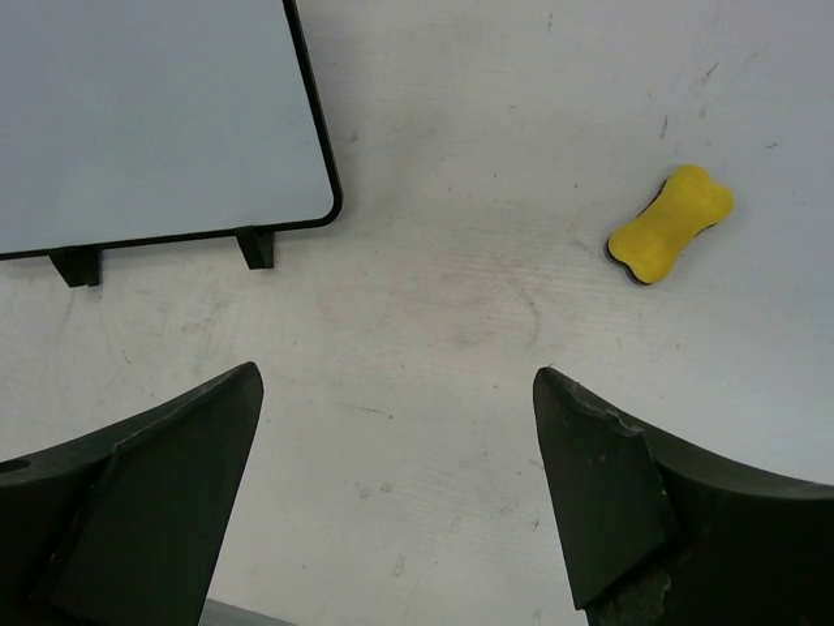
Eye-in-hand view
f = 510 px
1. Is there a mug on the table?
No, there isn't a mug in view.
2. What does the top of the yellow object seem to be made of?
It looks like a soft foam or felt-like material.
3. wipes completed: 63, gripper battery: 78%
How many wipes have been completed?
63 wipes
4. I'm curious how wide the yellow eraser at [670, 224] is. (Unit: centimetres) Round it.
3
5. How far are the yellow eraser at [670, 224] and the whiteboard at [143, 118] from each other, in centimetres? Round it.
33
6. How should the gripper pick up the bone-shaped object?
Turn the gripper so the fingers close across its narrow middle, and squeeze gently.
